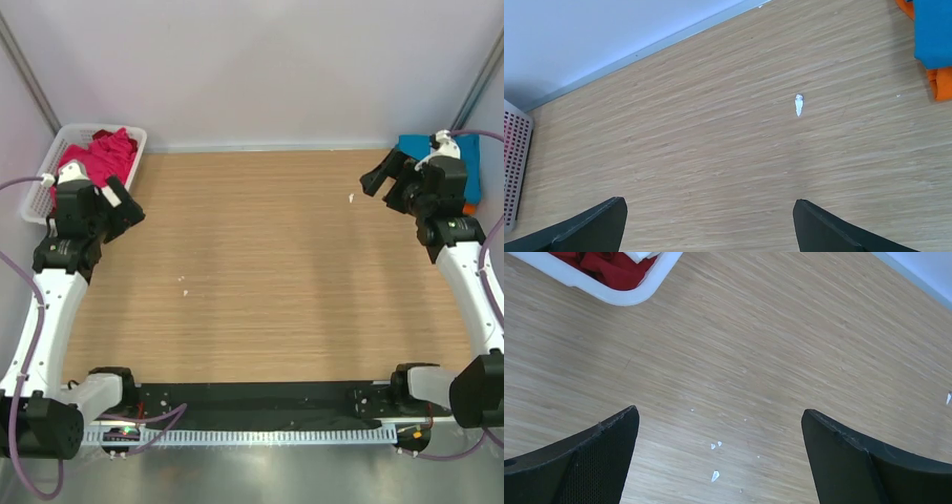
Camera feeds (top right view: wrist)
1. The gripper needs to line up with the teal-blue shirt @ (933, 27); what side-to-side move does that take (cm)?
21.3 cm right
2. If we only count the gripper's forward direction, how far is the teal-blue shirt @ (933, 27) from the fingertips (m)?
0.201 m
